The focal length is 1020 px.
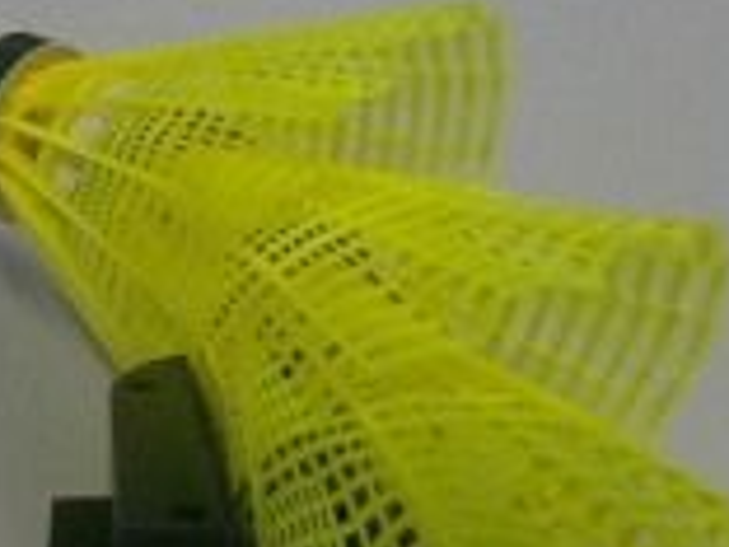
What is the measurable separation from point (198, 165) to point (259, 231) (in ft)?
0.042

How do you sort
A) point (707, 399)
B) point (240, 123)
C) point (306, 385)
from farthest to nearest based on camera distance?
point (707, 399) > point (240, 123) > point (306, 385)

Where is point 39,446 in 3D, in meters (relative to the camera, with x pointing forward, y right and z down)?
(0.142, -0.047, 0.025)

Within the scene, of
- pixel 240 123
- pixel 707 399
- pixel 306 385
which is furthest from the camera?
pixel 707 399

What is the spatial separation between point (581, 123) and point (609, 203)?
2.3cm

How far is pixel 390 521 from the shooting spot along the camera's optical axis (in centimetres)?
7.8

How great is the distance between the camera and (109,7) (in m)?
0.219

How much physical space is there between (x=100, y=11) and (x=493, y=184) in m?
0.090

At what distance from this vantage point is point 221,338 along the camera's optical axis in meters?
0.092

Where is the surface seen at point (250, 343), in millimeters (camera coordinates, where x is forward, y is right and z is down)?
(90, -10, 6)

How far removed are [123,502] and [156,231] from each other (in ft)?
0.109

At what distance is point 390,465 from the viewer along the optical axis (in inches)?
3.14

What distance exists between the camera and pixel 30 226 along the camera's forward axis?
0.125 m

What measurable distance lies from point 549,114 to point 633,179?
0.022 meters

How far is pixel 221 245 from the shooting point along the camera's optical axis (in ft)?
0.315

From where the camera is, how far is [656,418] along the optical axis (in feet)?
0.524

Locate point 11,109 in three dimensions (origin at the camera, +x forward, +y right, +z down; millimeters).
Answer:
(124, -44, -21)

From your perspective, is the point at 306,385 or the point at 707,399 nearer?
the point at 306,385

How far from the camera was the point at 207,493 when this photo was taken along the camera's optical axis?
0.255ft

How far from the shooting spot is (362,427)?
0.082 m
